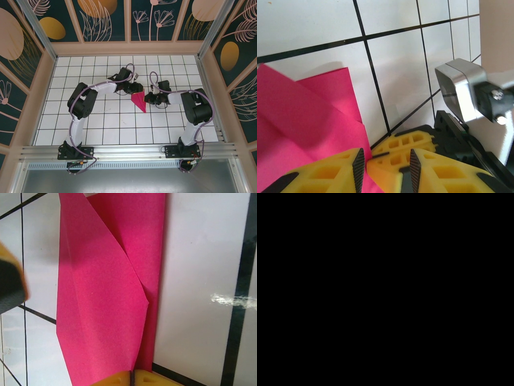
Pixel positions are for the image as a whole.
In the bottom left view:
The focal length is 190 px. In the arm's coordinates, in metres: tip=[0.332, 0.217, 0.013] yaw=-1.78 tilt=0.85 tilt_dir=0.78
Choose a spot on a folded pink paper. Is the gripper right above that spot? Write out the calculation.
Folded pink paper: at (104, 298)
Where the gripper would land: (138, 378)
Offset right in the picture ≈ -0.017 m
Offset up in the picture ≈ 0.040 m
Picture right, in the arm's axes = (cos(yaw), sin(yaw)) = (cos(-1.78), sin(-1.78)) = (-0.208, -0.978)
Picture up, in the arm's axes = (-sin(yaw), cos(yaw)) = (0.978, -0.208)
Move = offset right × picture right + offset up × picture up = -0.017 × (-0.208, -0.978) + 0.040 × (0.978, -0.208) = (0.043, 0.008) m
Target = tip + move = (0.332, 0.217) + (0.043, 0.008) = (0.375, 0.225) m
Distance to move = √(0.043² + 0.008²) = 0.044 m
Lined up (within 0.02 m)? 0.044 ≥ 0.02, so no
